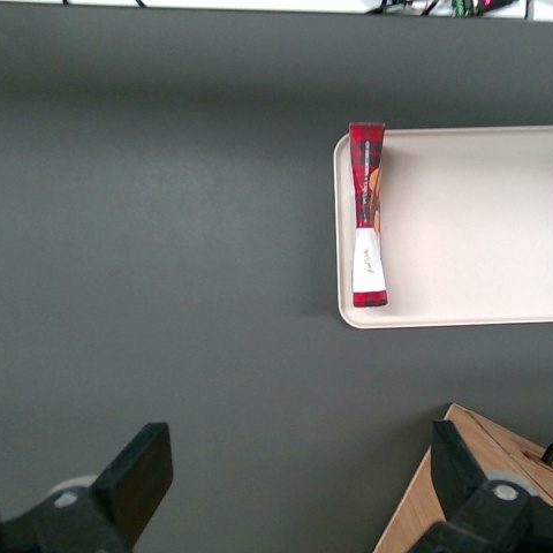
1. What move in the gripper's own frame would carry the fingertips to the red cookie box at <368, 219>?
Right: 56 mm, then up: 65 mm, then forward: 352 mm.
